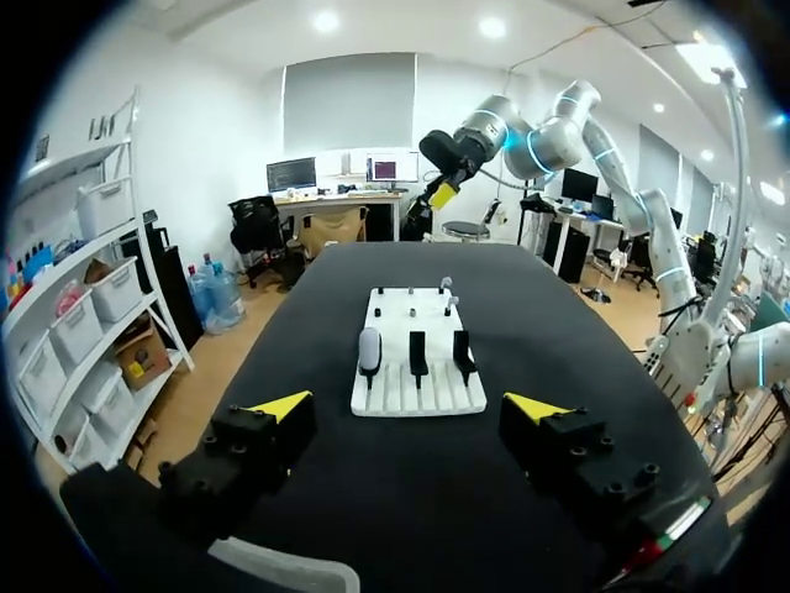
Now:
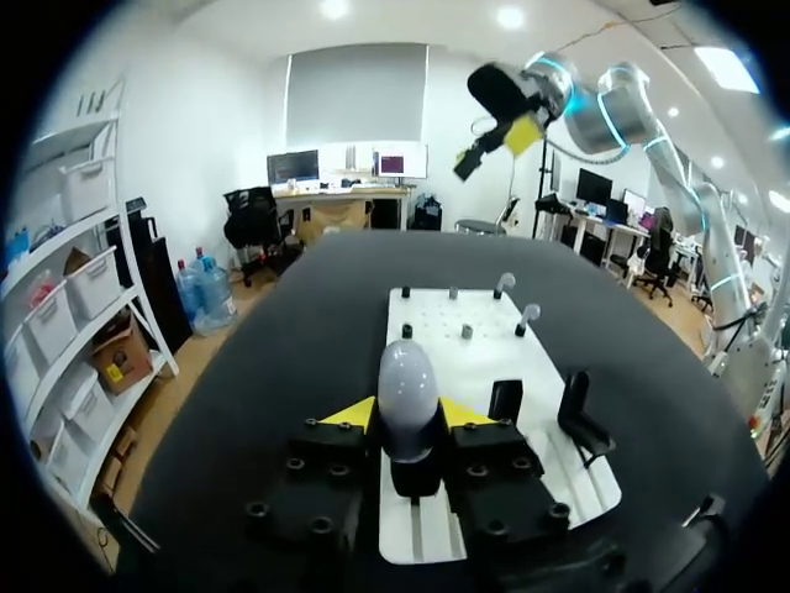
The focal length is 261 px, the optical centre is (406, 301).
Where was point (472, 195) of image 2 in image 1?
[461, 197]
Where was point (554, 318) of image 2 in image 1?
[481, 305]
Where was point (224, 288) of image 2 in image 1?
[232, 290]
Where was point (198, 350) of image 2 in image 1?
[210, 347]
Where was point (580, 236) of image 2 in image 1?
[565, 232]
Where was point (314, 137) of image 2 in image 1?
[311, 145]
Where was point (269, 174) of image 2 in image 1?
[269, 182]
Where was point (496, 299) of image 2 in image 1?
[440, 293]
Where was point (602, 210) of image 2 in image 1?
[588, 207]
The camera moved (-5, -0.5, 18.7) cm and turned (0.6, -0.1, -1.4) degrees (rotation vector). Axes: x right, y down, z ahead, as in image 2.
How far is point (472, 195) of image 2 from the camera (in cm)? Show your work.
In image 1: (461, 197)
Lens distortion: too large to triangulate
Depth ≈ 262.9 cm
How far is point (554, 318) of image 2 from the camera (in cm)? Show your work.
In image 1: (481, 305)
Lens distortion: too large to triangulate
Depth ≈ 30.4 cm
